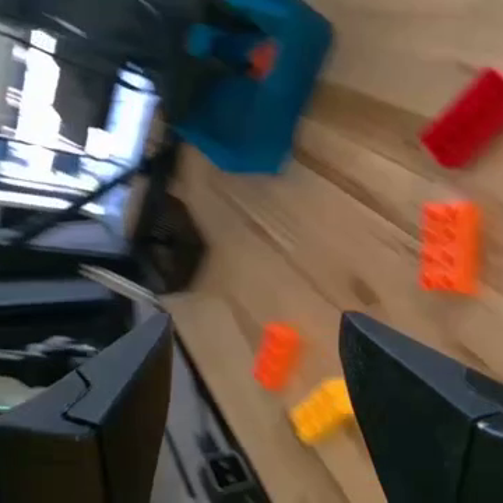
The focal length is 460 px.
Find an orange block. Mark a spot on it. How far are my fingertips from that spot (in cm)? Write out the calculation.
Where the fingertips would meet: at (263, 330), depth ≈ 10.9 cm
Orange block: at (450, 228), depth ≈ 31.4 cm
Ahead = object depth − fingertip depth = 31.4 − 10.9 = 20.5 cm
Right of the fingertips ≈ 15.0 cm
Down from the fingertips ≈ -3.6 cm
Straight-line distance = √(ahead² + right² + down²) = √(20.5² + 15.0² + (-3.6)²) = 25.7 cm
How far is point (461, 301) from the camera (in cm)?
32.5
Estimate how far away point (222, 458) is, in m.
0.510
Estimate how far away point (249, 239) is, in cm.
55.6
